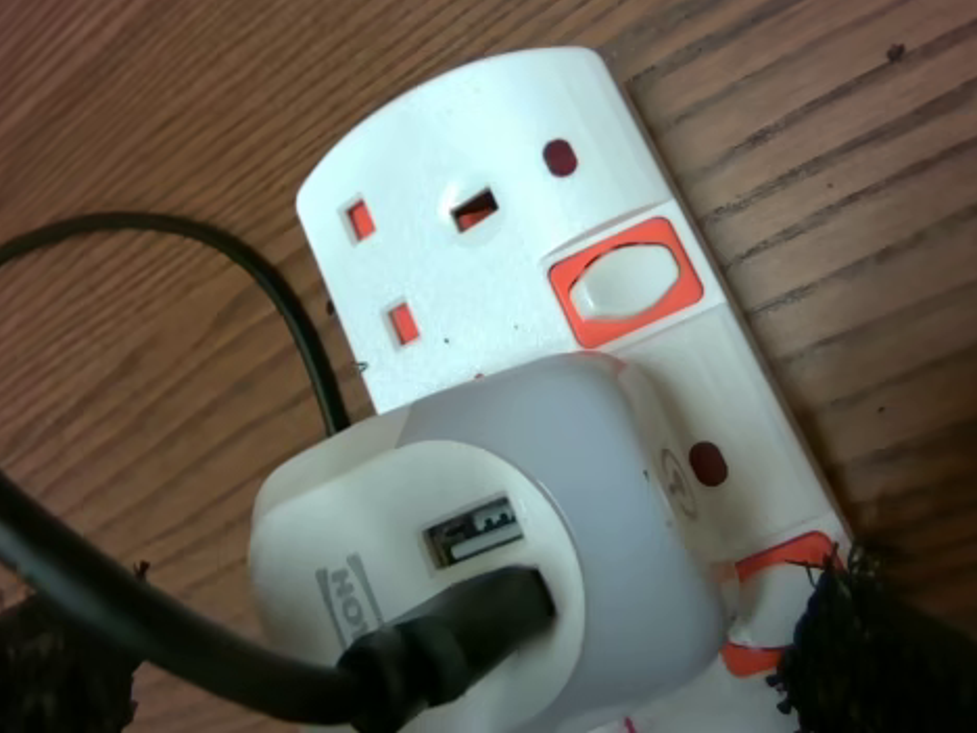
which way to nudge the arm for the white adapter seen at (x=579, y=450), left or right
Right.
